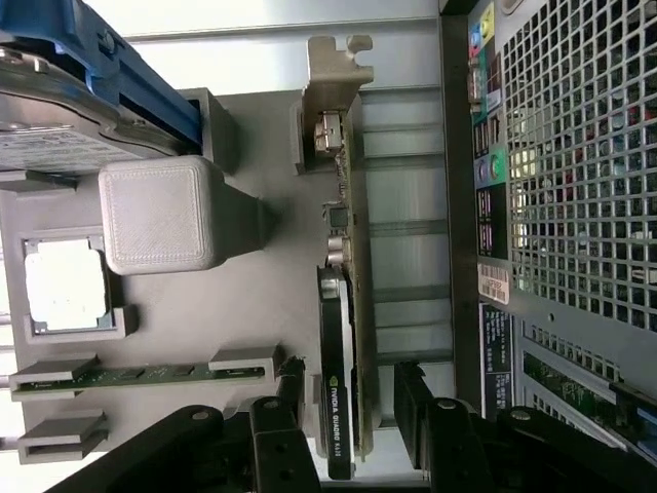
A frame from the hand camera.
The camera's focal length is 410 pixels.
What's the difference between how far point <66, 222> is and how far point <183, 450> is from the camera? Give it in mm.
Answer:
about 152 millimeters
Say the depth of point <519, 184>. Give it in mm.
Answer:
about 178 millimeters
How far from the camera would you say point <558, 112> is? Give it in mm.
Answer:
about 146 millimeters
Camera distance of point <533, 378>? Give it in mm.
Answer:
about 214 millimeters
Under 340 millimeters from the camera, point <344, 110>?
Answer:
yes
Give me the depth of point <519, 153>. Give it in mm.
Answer:
about 175 millimeters
